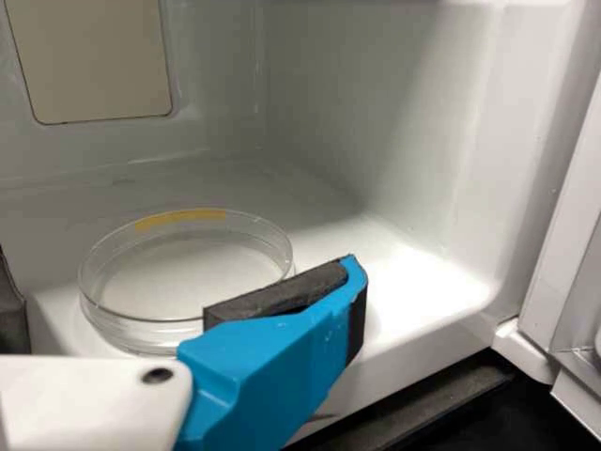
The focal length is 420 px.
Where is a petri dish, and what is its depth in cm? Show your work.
Position in the image: (148, 277)
Edges: (94, 326), (256, 216)
Size in the image = √((256 - 94)² + (326 - 216)²) = 196 px
Real size ≈ 10.4 cm
Depth = focal length × real size / size in the image = 420 × 10.4 / 196 = 22.3 cm
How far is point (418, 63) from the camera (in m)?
0.23
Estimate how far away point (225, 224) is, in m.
0.25
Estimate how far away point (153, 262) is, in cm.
22.4
